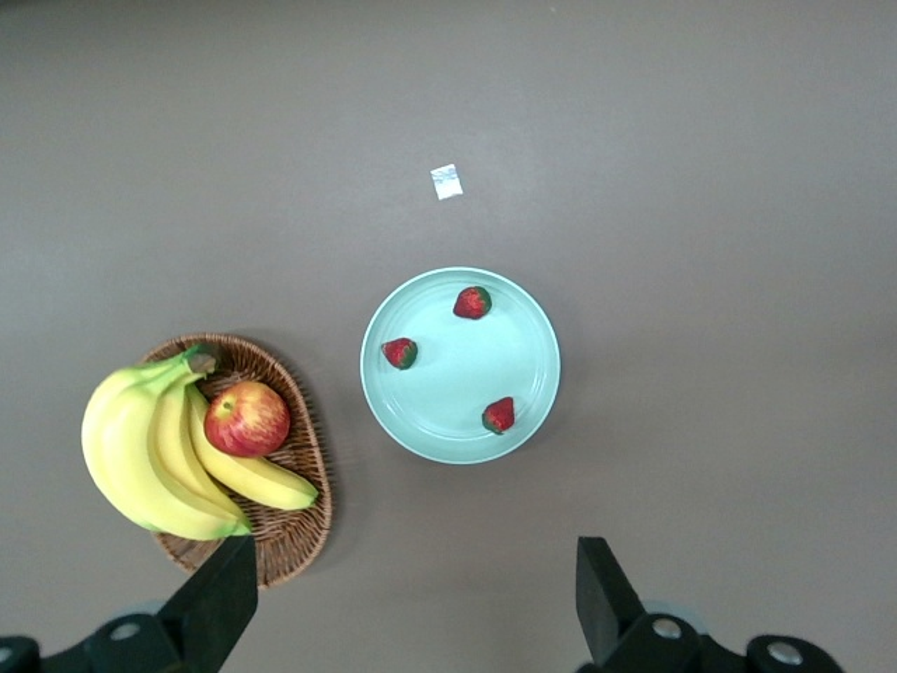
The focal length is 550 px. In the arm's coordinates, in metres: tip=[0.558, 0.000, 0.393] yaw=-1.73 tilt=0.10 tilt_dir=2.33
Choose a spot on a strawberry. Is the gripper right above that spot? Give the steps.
Strawberry: at (474, 302)
Where the gripper would land: (467, 338)
Gap right in the picture ≈ 0.008 m
Gap up in the picture ≈ 0.038 m
Picture right, in the arm's axes = (cos(yaw), sin(yaw)) = (cos(-1.73), sin(-1.73)) = (-0.159, -0.987)
Picture up, in the arm's axes = (-sin(yaw), cos(yaw)) = (0.987, -0.159)
Move = gap right × picture right + gap up × picture up = 0.008 × (-0.159, -0.987) + 0.038 × (0.987, -0.159) = (0.036, -0.014) m
Target = tip + move = (0.558, 0.000) + (0.036, -0.014) = (0.594, -0.014) m
Length of the move = √(0.036² + (-0.014)²) = 0.039 m
Lined up (within 0.02 m)? 0.039 ≥ 0.02, so no
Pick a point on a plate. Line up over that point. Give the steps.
Plate: at (474, 363)
Where the gripper would land: (467, 338)
Gap right in the picture ≈ 0.007 m
Gap up in the picture ≈ -0.026 m
Picture right, in the arm's axes = (cos(yaw), sin(yaw)) = (cos(-1.73), sin(-1.73)) = (-0.159, -0.987)
Picture up, in the arm's axes = (-sin(yaw), cos(yaw)) = (0.987, -0.159)
Move = gap right × picture right + gap up × picture up = 0.007 × (-0.159, -0.987) + (-0.026) × (0.987, -0.159) = (-0.027, -0.003) m
Target = tip + move = (0.558, 0.000) + (-0.027, -0.003) = (0.531, -0.003) m
Length of the move = √((-0.027)² + (-0.003)²) = 0.027 m
Lined up already (within 0.02 m)? 0.027 ≥ 0.02, so no
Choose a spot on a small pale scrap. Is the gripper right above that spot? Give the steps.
Small pale scrap: at (446, 182)
Where the gripper would land: (467, 338)
Gap right in the picture ≈ -0.019 m
Gap up in the picture ≈ 0.154 m
Picture right, in the arm's axes = (cos(yaw), sin(yaw)) = (cos(-1.73), sin(-1.73)) = (-0.159, -0.987)
Picture up, in the arm's axes = (-sin(yaw), cos(yaw)) = (0.987, -0.159)
Move = gap right × picture right + gap up × picture up = -0.019 × (-0.159, -0.987) + 0.154 × (0.987, -0.159) = (0.155, -0.006) m
Target = tip + move = (0.558, 0.000) + (0.155, -0.006) = (0.713, -0.006) m
Length of the move = √(0.155² + (-0.006)²) = 0.155 m
Lined up (within 0.02 m)? 0.155 ≥ 0.02, so no
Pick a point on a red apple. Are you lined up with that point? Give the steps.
Red apple: at (247, 419)
Where the gripper would land: (467, 338)
Gap right in the picture ≈ -0.204 m
Gap up in the picture ≈ -0.064 m
Picture right, in the arm's axes = (cos(yaw), sin(yaw)) = (cos(-1.73), sin(-1.73)) = (-0.159, -0.987)
Picture up, in the arm's axes = (-sin(yaw), cos(yaw)) = (0.987, -0.159)
Move = gap right × picture right + gap up × picture up = -0.204 × (-0.159, -0.987) + (-0.064) × (0.987, -0.159) = (-0.031, 0.212) m
Target = tip + move = (0.558, 0.000) + (-0.031, 0.212) = (0.527, 0.212) m
Length of the move = √((-0.031)² + 0.212²) = 0.214 m
Lined up (within 0.02 m)? 0.214 ≥ 0.02, so no
